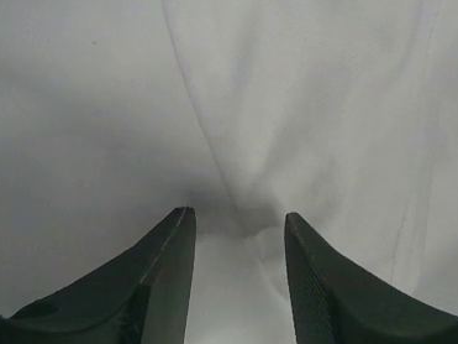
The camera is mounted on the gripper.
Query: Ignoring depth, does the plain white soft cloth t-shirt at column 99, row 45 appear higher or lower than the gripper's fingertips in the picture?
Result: higher
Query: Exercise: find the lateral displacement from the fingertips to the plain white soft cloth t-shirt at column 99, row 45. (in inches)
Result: left: 1.5 in
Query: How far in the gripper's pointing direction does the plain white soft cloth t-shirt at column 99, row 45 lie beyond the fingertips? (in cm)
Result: 2.6 cm
